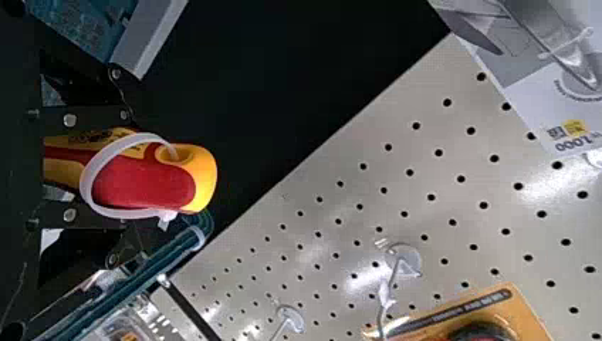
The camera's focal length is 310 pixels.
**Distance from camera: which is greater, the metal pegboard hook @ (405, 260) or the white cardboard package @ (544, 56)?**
the metal pegboard hook

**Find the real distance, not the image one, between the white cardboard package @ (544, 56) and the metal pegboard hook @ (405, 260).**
20.2 centimetres

